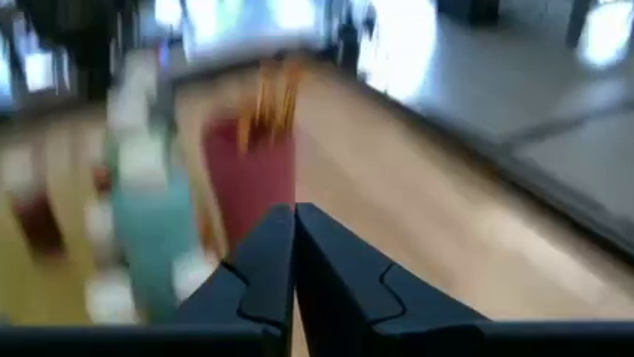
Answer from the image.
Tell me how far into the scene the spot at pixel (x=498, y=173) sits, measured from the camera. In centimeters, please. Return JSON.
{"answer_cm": 51.8}
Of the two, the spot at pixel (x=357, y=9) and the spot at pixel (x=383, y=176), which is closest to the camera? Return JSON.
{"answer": "spot at pixel (x=383, y=176)"}
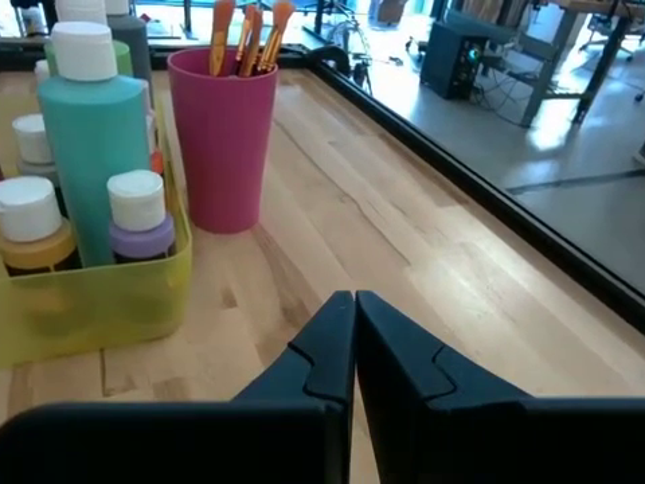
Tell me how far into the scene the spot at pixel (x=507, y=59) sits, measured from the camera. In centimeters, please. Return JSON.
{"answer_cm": 329.2}
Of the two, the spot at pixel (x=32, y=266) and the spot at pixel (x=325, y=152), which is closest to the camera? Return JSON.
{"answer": "spot at pixel (x=32, y=266)"}
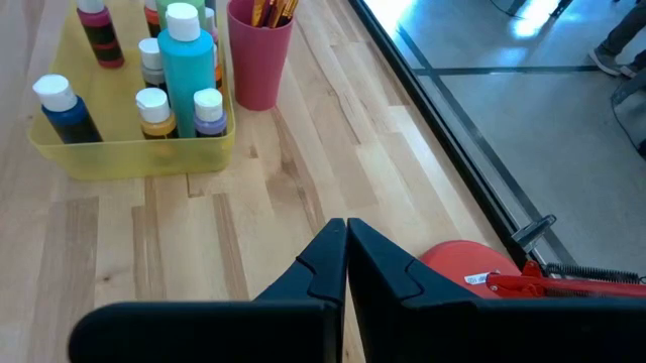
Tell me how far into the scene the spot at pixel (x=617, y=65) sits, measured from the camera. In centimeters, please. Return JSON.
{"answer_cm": 262.5}
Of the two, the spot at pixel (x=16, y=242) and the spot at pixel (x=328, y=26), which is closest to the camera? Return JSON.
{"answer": "spot at pixel (x=16, y=242)"}
